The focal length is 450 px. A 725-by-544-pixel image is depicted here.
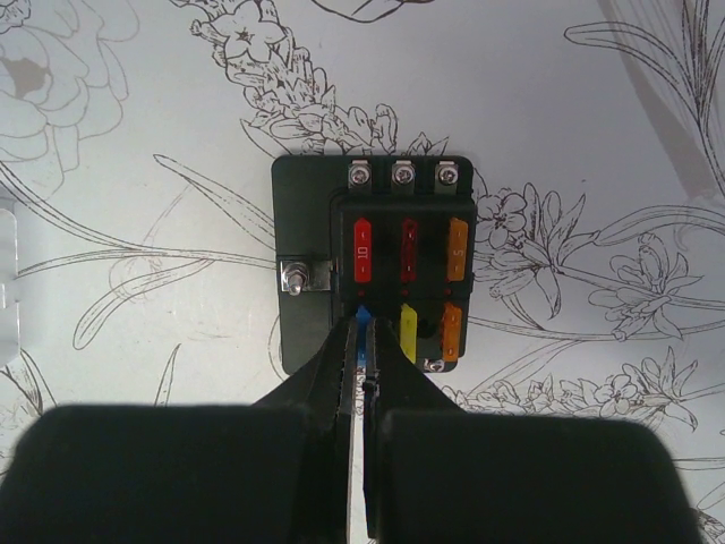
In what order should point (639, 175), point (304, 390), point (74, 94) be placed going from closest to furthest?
point (304, 390) → point (74, 94) → point (639, 175)

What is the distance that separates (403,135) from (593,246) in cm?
8.6

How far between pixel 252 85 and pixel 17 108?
0.077 metres

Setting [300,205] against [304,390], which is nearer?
[304,390]

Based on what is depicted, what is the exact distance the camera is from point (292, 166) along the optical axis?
0.498ft

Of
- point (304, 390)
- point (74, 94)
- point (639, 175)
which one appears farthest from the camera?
point (639, 175)

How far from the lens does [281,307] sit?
16.8 centimetres

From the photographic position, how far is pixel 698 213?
6.78 inches

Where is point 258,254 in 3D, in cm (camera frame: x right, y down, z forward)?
(-4.0, -0.8, 16.5)

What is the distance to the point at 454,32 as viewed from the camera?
0.480 ft

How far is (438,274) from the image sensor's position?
0.497ft

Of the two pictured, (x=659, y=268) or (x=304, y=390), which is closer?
(x=304, y=390)

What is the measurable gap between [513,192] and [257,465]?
154mm

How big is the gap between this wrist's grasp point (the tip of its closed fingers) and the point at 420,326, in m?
0.026

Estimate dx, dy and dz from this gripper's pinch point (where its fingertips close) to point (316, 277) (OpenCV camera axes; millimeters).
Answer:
(-12, -17, 14)

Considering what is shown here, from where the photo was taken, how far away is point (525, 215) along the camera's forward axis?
0.168 meters

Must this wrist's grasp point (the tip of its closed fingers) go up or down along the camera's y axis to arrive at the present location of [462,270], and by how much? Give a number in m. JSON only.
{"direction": "up", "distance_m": 0.019}

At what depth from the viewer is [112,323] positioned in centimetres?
17.0

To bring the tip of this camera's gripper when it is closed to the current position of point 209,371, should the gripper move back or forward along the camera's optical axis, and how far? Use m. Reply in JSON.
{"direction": "forward", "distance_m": 0.030}

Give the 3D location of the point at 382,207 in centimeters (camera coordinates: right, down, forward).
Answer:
(0.5, -2.1, 14.4)

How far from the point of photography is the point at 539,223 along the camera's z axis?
0.169m

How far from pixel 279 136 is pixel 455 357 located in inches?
3.92

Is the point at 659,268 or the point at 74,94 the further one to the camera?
the point at 659,268

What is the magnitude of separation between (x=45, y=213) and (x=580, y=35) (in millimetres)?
195

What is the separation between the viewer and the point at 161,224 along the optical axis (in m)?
0.160

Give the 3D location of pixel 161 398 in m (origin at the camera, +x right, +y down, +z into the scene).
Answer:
(-0.084, 0.051, 0.182)

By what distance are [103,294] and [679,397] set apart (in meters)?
0.247
